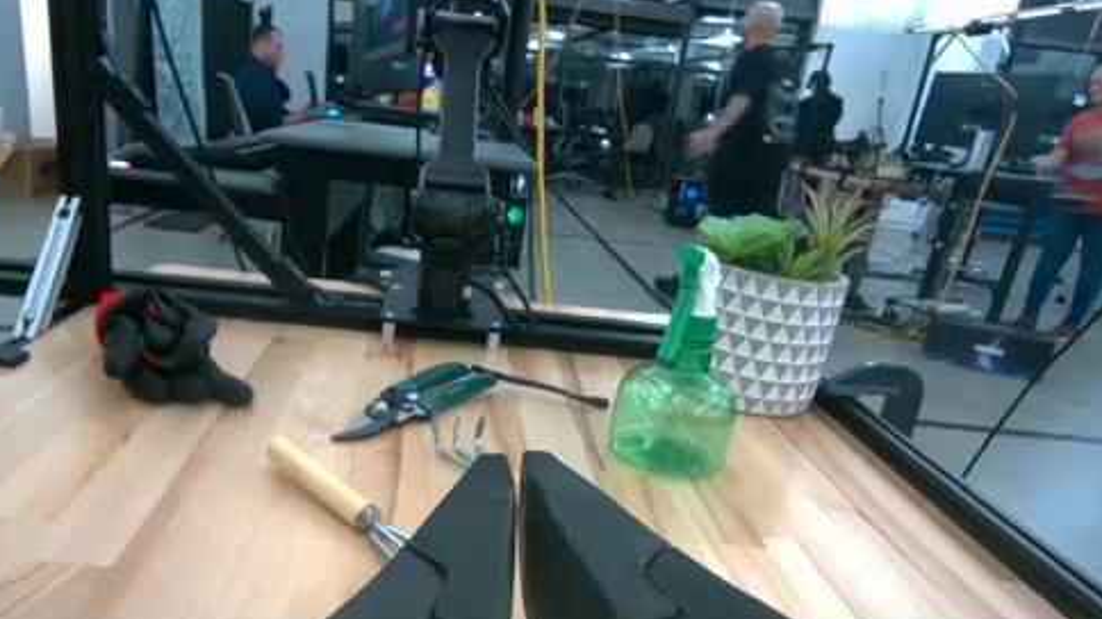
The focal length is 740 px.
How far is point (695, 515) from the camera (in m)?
0.480
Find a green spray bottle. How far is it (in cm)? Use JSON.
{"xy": [672, 419], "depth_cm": 50.7}
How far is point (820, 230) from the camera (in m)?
0.647
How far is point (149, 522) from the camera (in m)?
0.412
